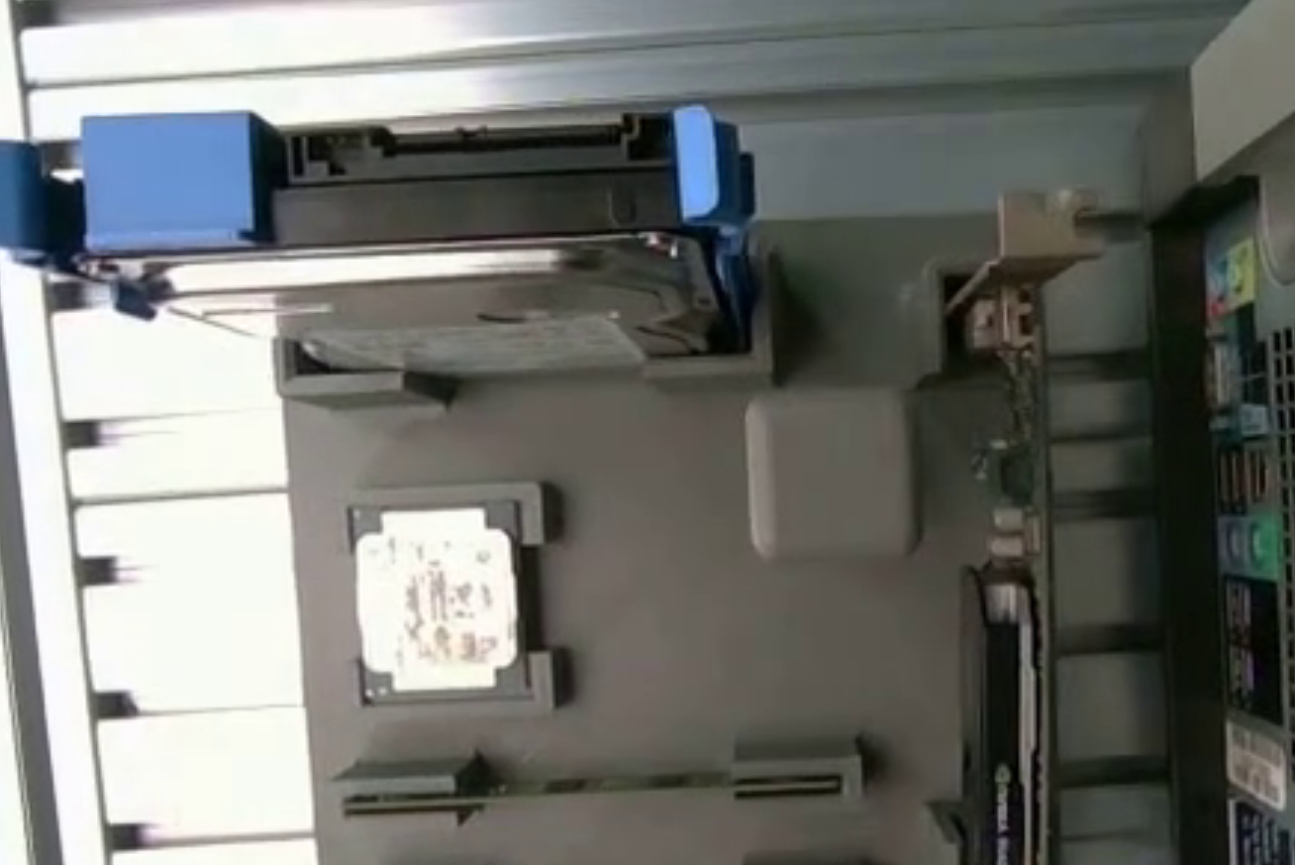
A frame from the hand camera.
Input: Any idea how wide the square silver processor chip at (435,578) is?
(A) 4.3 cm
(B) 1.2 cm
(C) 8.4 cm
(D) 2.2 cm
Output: A
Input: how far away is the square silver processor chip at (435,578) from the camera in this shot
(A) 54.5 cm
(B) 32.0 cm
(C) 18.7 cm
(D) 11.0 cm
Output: B
